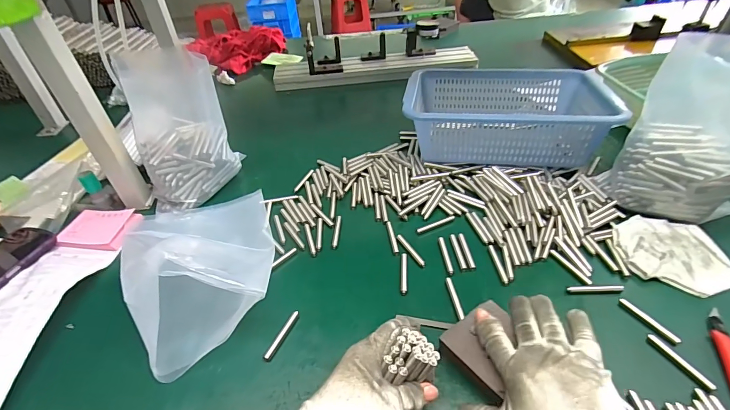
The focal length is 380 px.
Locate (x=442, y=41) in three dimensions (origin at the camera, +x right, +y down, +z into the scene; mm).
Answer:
(239, -505, 1162)

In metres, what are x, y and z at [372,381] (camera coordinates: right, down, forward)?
(0.006, 0.138, 0.293)

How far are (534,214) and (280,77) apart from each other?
671 mm

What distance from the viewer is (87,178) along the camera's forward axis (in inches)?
22.58

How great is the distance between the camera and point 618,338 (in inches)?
14.59

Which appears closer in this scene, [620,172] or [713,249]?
[713,249]

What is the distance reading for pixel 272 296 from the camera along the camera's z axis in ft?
1.438

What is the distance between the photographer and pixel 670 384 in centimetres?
33.6

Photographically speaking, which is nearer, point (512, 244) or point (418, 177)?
point (512, 244)

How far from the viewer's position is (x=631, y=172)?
0.488 meters

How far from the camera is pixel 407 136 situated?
701 millimetres

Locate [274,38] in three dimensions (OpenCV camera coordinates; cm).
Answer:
(-26.0, -48.0, 108.0)

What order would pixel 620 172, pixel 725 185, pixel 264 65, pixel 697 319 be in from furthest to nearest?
pixel 264 65, pixel 620 172, pixel 725 185, pixel 697 319

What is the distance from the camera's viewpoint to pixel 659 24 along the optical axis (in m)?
0.926

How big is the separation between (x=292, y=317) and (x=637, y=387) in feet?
1.098

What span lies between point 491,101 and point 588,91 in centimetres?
15.9

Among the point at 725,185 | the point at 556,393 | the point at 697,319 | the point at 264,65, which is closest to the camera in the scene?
the point at 556,393

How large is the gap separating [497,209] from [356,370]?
0.319 metres

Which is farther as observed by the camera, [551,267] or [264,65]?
[264,65]

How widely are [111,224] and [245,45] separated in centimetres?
69.8

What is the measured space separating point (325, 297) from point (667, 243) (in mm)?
410

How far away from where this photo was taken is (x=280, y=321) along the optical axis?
16.16 inches

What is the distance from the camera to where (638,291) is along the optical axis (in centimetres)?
41.7
